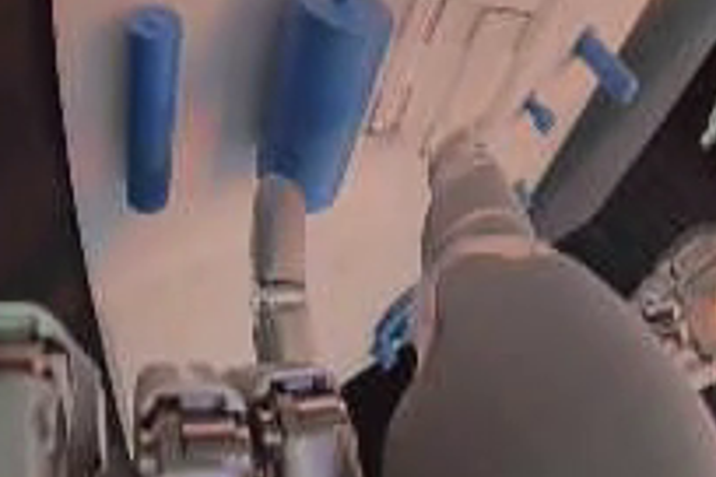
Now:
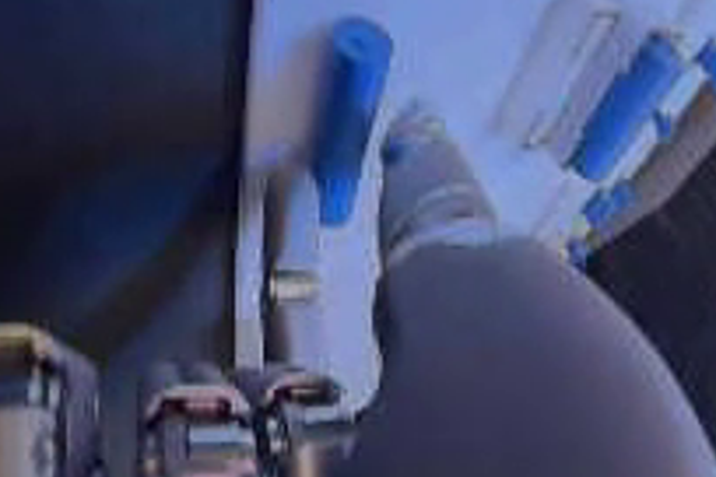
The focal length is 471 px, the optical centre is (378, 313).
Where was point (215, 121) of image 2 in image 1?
[37, 111]
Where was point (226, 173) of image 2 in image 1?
[60, 164]
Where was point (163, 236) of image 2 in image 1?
[6, 221]
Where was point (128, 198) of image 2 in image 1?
out of view
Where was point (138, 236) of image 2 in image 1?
out of view
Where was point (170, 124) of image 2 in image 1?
out of view
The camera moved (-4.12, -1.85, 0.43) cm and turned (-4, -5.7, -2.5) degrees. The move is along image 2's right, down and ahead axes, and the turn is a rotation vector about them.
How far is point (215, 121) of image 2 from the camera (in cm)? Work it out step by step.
Match in image 1: (37, 111)
Lens distortion: too large to triangulate
Estimated depth: about 10.4 cm
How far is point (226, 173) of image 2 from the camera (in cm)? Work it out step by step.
Match in image 1: (60, 164)
Lens distortion: too large to triangulate
Estimated depth: about 11.9 cm
